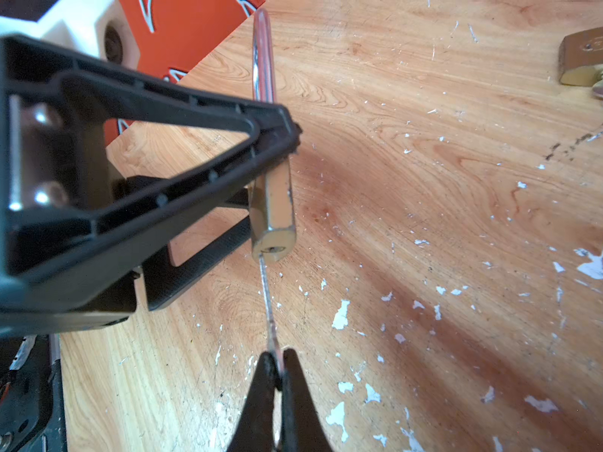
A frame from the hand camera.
Seen from the camera, the surface at <162, 52> lies at a depth of 45 cm.
As the crow flies, the surface at <139, 92> to the surface at <430, 406> is 19 cm.
The distance from the camera to the surface at <435, 194> minus the distance to the surface at <435, 393> comes out to 5 cm.
Looking at the surface at <498, 52> and the surface at <430, 406>, what sits nearer the lens is the surface at <430, 406>.
